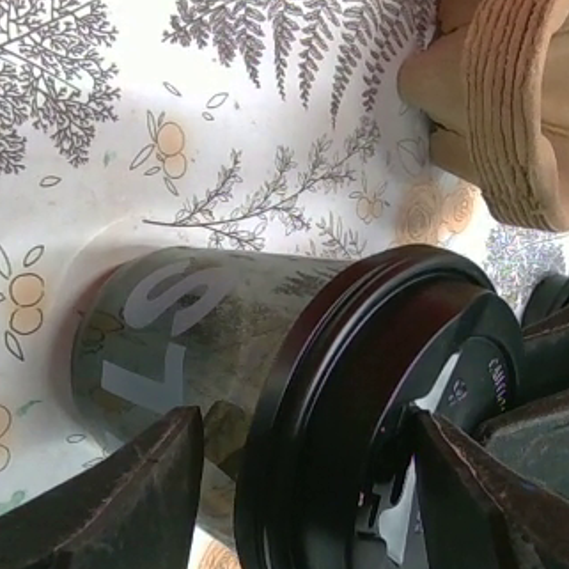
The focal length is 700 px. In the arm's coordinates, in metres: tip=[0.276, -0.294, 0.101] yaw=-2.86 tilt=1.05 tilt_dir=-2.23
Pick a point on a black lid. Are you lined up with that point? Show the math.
Black lid: pixel (408, 334)
Spot straight below the gripper: (159, 376)
Offset right in the image ≈ 0.008 m
Offset up in the image ≈ 0.023 m
Image right, in the arm's axes = (cos(yaw), sin(yaw)) = (cos(-2.86), sin(-2.86)) = (-0.961, -0.278)
Image up, in the arm's axes = (-sin(yaw), cos(yaw)) = (0.278, -0.961)
Move = offset right · image right + offset up · image up = 0.008 · (-0.961, -0.278) + 0.023 · (0.278, -0.961) = (-0.001, -0.024) m
New position = tip + move = (0.276, -0.294) + (-0.001, -0.024) = (0.275, -0.318) m
Length of the move = √((-0.001)² + (-0.024)²) = 0.024 m
Lined up (within 0.02 m)? 0.024 ≥ 0.02, so no
